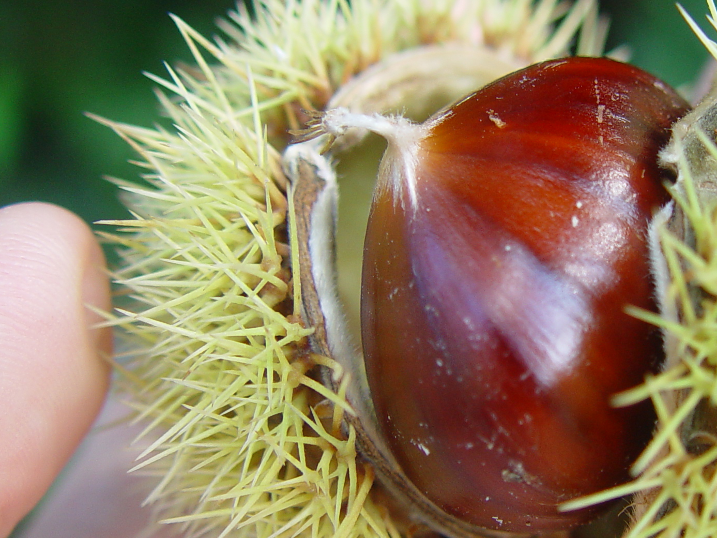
1. Tell me the actual length of the chestnut nut.
~0.029 m
2. What's the depth of the chestnut nut in this frame?
~0.066 m
